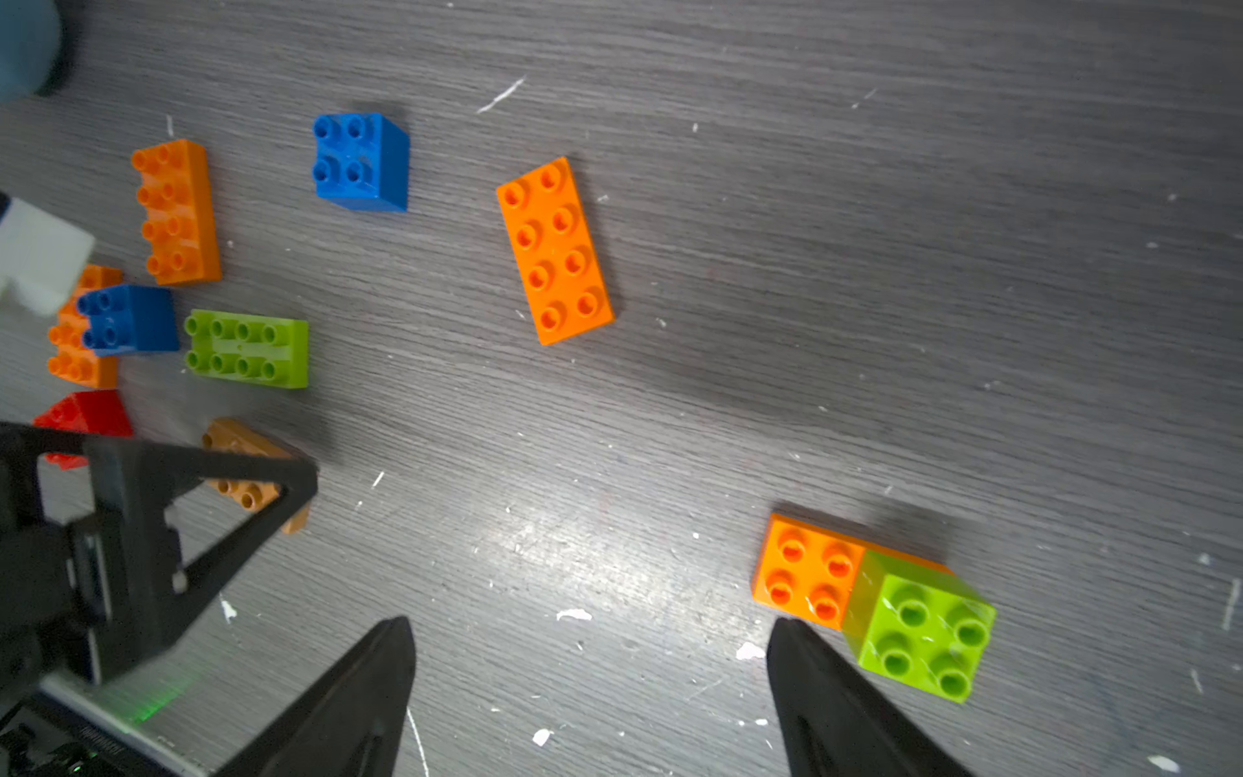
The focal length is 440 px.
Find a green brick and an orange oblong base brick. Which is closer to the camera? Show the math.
Green brick: at (252, 349), depth ≈ 21.7 cm
Orange oblong base brick: at (541, 206), depth ≈ 17.4 cm
Depths: 17.4 < 21.7
Answer: orange oblong base brick
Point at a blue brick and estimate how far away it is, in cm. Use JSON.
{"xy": [360, 171], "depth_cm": 17.6}
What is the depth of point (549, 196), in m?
0.17
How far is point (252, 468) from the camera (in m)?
0.17
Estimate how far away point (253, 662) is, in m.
0.25
